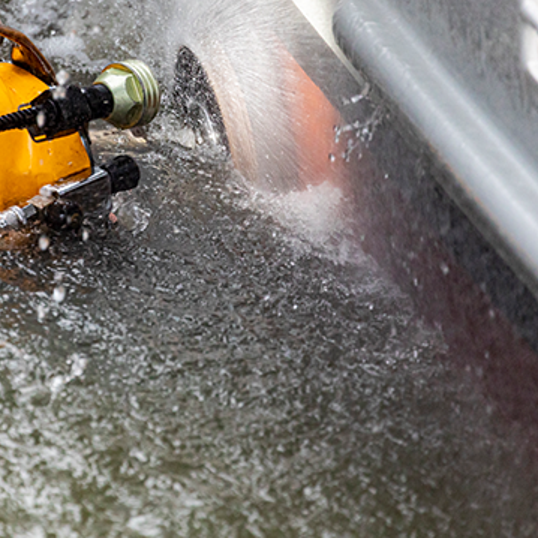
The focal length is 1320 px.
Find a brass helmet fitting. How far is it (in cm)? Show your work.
Pixel: (131, 93)
Edge pixels: (122, 62), (140, 125)
Span in the image = √((140 − 122)² + (125 − 62)²) = 66 px
Real span ≈ 6.6 cm
Distance from the camera = focal length × real span / span in the image = 1320 × 6.6 / 66 = 132.0 cm
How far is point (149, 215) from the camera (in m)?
1.41
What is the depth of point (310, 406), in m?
1.13
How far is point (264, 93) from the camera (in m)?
1.38
